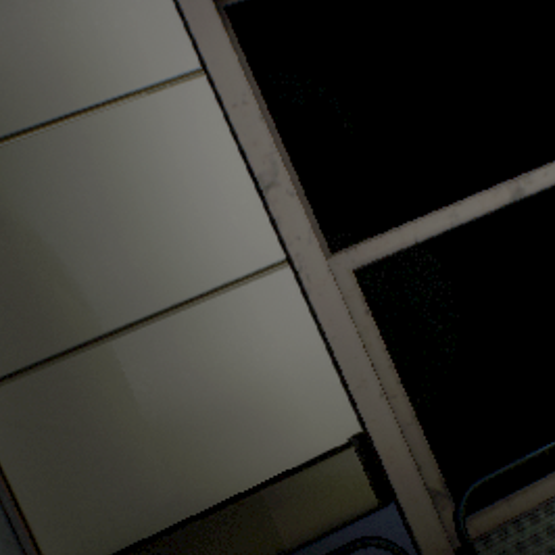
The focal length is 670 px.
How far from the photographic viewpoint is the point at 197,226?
5.43 ft

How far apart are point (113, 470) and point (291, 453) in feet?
1.39

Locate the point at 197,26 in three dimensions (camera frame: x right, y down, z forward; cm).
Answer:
(-20, -57, 176)

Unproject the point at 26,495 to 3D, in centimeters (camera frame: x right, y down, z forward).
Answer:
(-57, 49, 140)

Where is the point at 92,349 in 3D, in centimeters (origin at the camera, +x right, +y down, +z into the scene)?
(-43, 18, 152)

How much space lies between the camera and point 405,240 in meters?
1.89

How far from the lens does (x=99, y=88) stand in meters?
1.68

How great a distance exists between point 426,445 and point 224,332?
2.08 ft

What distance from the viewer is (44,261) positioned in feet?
5.07

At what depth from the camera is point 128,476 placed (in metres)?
1.46

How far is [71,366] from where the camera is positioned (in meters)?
1.50

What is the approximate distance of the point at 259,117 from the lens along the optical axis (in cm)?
174

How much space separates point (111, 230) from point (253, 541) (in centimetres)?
79

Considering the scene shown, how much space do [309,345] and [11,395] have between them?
0.71 meters

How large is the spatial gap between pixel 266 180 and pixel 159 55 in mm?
390

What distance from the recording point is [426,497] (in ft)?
5.22

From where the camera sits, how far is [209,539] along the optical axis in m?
1.41

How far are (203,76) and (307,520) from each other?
110cm
